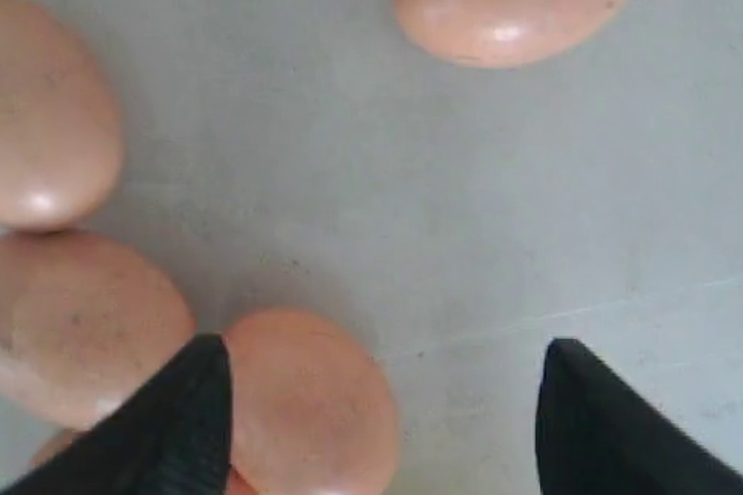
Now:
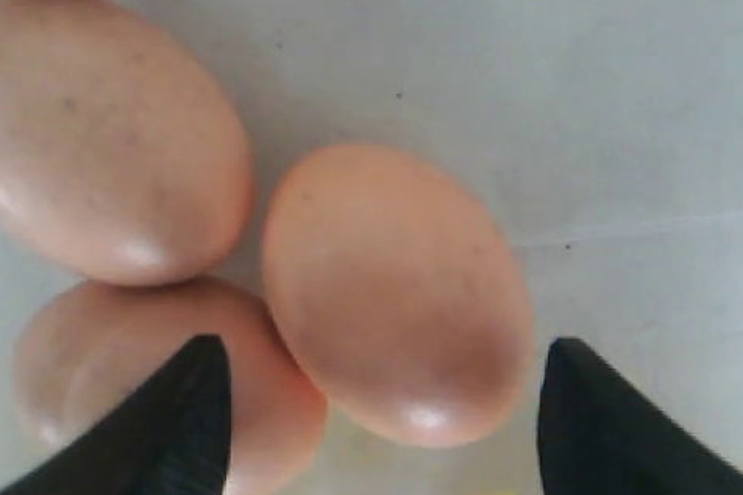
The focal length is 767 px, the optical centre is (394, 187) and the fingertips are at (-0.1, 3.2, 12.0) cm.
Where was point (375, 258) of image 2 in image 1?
[290, 393]
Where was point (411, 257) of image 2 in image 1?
[314, 390]
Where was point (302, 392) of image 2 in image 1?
[241, 494]
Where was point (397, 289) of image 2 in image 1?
[306, 413]
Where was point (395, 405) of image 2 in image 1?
[308, 491]
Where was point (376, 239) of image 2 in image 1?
[291, 381]
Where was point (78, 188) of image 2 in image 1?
[83, 374]
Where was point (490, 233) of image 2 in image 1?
[365, 363]
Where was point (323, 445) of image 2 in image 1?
out of view
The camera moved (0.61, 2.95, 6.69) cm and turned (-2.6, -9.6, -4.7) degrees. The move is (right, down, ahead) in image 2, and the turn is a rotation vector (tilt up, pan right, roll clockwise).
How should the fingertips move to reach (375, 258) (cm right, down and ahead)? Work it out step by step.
In image 1: (290, 393)
Lens distortion: small
With the camera's turn undone = (290, 393) rotated by (2.6, 9.6, 4.7) degrees = (405, 350)
Shift in y = 350 - 258 = 92 px
Pixels from centre = 350 - 187 = 163 px
Depth = (focal length · move down - pixels from centre · move ahead) / shift = (767 · 2.95 - 163 · 6.69) / 92 = (2262.65 - 1090.47) / 92 = 1172.18 / 92 = 12.7 cm
Right of the camera = (x - centre x) · depth / focal length = (375 - 394) · 12.7 / 767 = -0.3 cm
Down from the camera = (y - centre y) · depth / focal length = (258 - 187) · 12.7 / 767 = 1.2 cm
From the fingertips = (right, down, depth) - fingertips = (-0.3, 1.2, 12.7) - (-0.1, 3.2, 12.0) = (-0.2, -2.0, 0.7) cm
Would the fingertips close on that exact spot? maybe
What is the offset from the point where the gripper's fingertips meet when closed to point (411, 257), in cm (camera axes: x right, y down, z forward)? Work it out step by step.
In image 1: (314, 390)
Lens distortion: small
With the camera's turn undone = (314, 390) rotated by (2.6, 9.6, 4.7) degrees = (428, 350)
Shift in y = 350 - 257 = 93 px
Pixels from centre = 350 - 187 = 163 px
Depth = (focal length · move down - pixels from centre · move ahead) / shift = (767 · 2.95 - 163 · 6.69) / 93 = (2262.65 - 1090.47) / 93 = 1172.18 / 93 = 12.6 cm
Right of the camera = (x - centre x) · depth / focal length = (411 - 394) · 12.6 / 767 = 0.3 cm
Down from the camera = (y - centre y) · depth / focal length = (257 - 187) · 12.6 / 767 = 1.1 cm
From the fingertips = (right, down, depth) - fingertips = (0.3, 1.1, 12.6) - (-0.1, 3.2, 12.0) = (0.4, -2.1, 0.6) cm
Would the fingertips close on that exact spot? maybe
